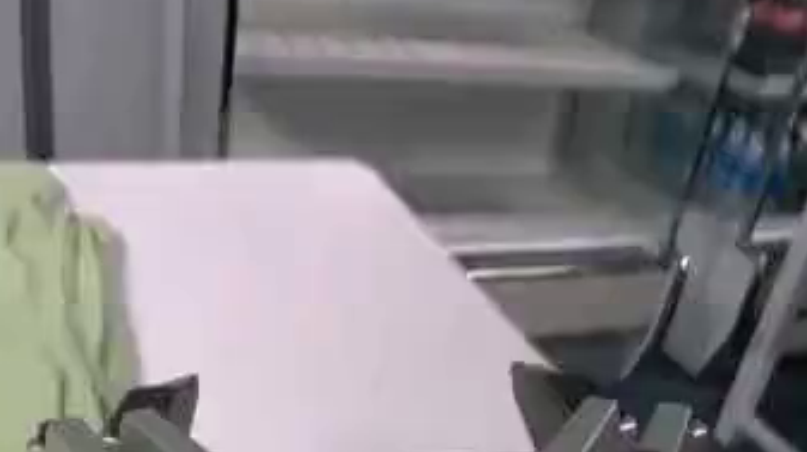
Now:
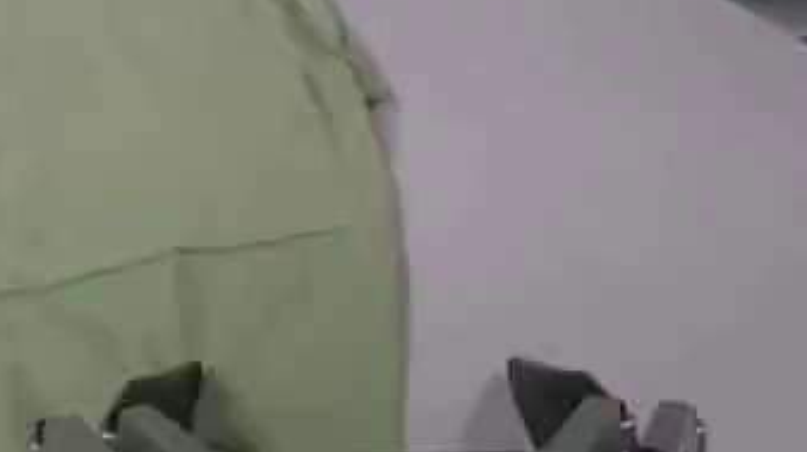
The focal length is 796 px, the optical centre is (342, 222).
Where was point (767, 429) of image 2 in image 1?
out of view
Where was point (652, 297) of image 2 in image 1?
out of view
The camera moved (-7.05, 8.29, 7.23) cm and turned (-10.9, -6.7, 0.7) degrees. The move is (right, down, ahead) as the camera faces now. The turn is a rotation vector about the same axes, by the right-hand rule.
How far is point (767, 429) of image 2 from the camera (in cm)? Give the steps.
Same point in image 1: out of view, so can't triangulate
Depth ≈ 19.0 cm
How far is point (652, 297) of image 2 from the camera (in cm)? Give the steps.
Same point in image 1: out of view, so can't triangulate
Depth ≈ 22.1 cm
